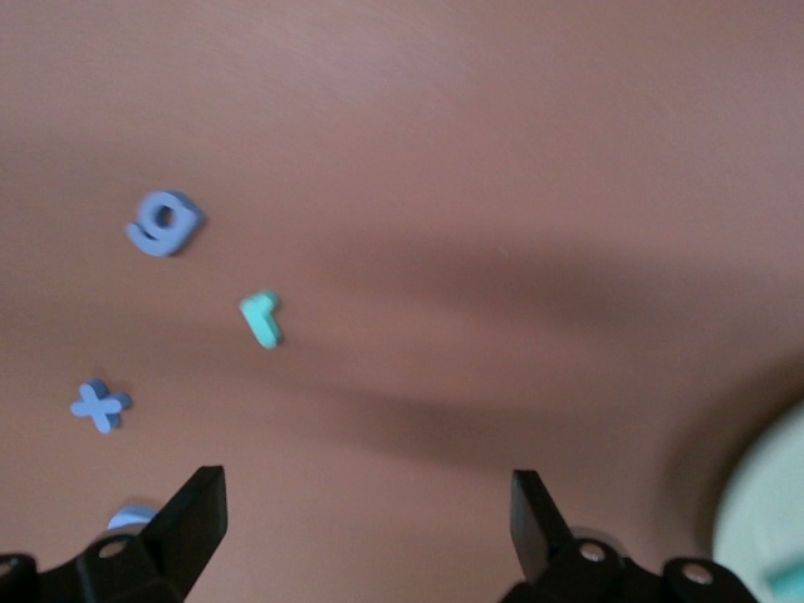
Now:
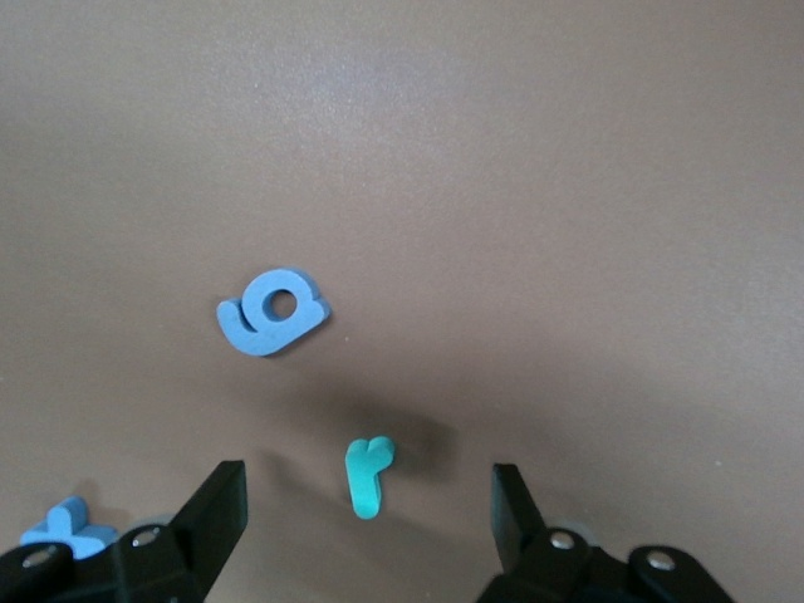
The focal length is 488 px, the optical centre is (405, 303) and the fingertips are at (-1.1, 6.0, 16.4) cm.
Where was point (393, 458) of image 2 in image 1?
[274, 302]
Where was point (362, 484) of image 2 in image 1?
[259, 324]
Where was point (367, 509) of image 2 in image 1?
[269, 341]
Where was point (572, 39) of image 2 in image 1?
out of view
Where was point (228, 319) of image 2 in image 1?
[134, 235]
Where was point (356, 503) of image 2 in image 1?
[259, 338]
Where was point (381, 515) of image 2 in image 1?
[284, 344]
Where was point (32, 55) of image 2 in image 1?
out of view
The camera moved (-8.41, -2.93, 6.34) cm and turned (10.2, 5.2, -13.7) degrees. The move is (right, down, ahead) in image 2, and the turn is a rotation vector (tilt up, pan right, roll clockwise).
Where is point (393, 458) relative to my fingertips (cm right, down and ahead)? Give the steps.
Match in image 1: (274, 302)
Lens distortion: small
With the camera's turn undone = (274, 302) rotated by (-10.2, -5.2, 13.7) degrees = (218, 352)
Shift in x = 218 - 393 = -175 px
Pixels from centre = 218 - 405 = -187 px
Depth = (focal length * move right - pixels from centre * move ahead) / shift = (488 * (-8.41) - (-187) * 6.34) / (-175) = (-4104.08 - (-1185.58)) / (-175) = -2918.5 / (-175) = 16.7 cm
Right of the camera = (x - centre x) * depth / focal length = (393 - 405) * 16.7 / 488 = -0.4 cm
Down from the camera = (y - centre y) * depth / focal length = (458 - 303) * 16.7 / 488 = 5.3 cm
From the fingertips = (right, down, depth) - fingertips = (-0.4, 5.3, 16.7) - (-1.1, 6.0, 16.4) = (0.7, -0.7, 0.3) cm
If I closed now, would that point be between the fingertips? yes
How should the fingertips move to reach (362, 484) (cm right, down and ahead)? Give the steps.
Match in image 1: (259, 324)
Lens distortion: small
With the camera's turn undone = (259, 324) rotated by (-10.2, -5.2, 13.7) degrees = (195, 371)
Shift in x = 195 - 362 = -167 px
Pixels from centre = 195 - 405 = -210 px
Depth = (focal length * move right - pixels from centre * move ahead) / shift = (488 * (-8.41) - (-210) * 6.34) / (-167) = (-4104.08 - (-1331.4)) / (-167) = -2772.68 / (-167) = 16.6 cm
Right of the camera = (x - centre x) * depth / focal length = (362 - 405) * 16.6 / 488 = -1.5 cm
Down from the camera = (y - centre y) * depth / focal length = (484 - 303) * 16.6 / 488 = 6.2 cm
From the fingertips = (right, down, depth) - fingertips = (-1.5, 6.2, 16.6) - (-1.1, 6.0, 16.4) = (-0.4, 0.2, 0.2) cm
If I closed now, would that point be between the fingertips? yes
